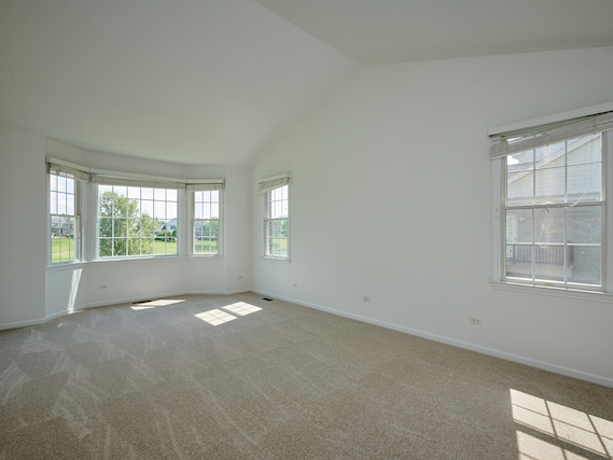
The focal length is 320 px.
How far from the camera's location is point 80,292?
5.33 metres

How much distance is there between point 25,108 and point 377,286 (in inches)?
199

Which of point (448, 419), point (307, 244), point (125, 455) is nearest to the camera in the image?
point (125, 455)

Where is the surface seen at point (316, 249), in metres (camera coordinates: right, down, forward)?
(0.17, 0.33, 5.41)

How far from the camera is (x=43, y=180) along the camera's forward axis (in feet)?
14.9

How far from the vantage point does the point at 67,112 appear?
4.20 metres

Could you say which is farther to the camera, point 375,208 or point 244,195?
point 244,195

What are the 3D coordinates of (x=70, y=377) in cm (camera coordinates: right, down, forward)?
(-216, 135, 293)

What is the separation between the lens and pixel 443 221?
3.82 m

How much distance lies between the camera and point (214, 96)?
4482mm

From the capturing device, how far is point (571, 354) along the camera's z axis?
2.97 meters

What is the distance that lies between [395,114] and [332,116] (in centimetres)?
117

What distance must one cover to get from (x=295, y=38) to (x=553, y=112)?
2.86m

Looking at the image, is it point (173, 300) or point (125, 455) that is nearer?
point (125, 455)

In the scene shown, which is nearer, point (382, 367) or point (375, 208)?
point (382, 367)

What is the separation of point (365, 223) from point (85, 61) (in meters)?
3.87

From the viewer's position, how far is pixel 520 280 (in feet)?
10.9

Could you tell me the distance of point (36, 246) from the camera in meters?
4.46

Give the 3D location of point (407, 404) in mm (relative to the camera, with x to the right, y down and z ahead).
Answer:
(781, 1344, 2473)

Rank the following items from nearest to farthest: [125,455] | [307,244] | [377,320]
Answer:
[125,455]
[377,320]
[307,244]

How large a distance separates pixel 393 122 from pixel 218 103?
252cm

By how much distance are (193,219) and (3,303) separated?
3.18 meters

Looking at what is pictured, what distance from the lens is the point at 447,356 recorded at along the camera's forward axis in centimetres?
344
